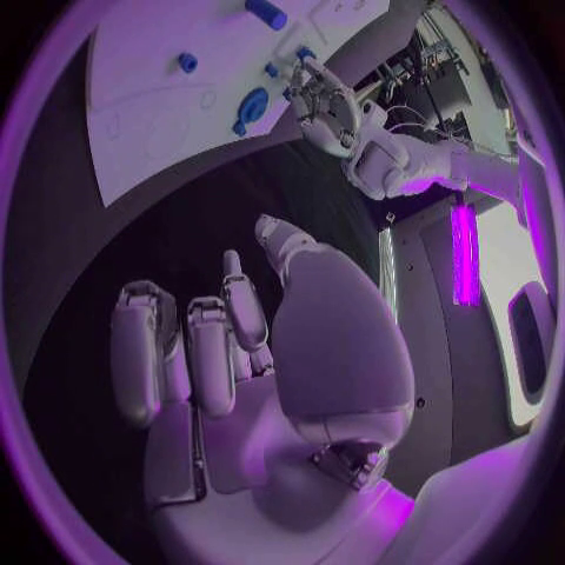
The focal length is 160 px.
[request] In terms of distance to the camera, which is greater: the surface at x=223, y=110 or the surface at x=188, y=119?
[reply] surface at x=223, y=110
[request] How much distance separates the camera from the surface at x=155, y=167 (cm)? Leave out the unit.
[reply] 16.2
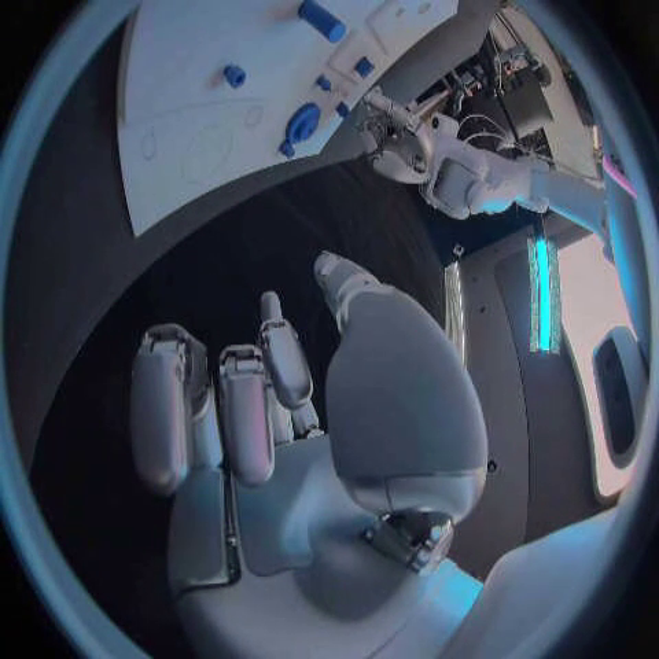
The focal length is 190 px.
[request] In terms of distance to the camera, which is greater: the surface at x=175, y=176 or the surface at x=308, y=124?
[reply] surface at x=308, y=124
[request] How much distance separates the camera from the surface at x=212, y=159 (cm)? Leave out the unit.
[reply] 15.5
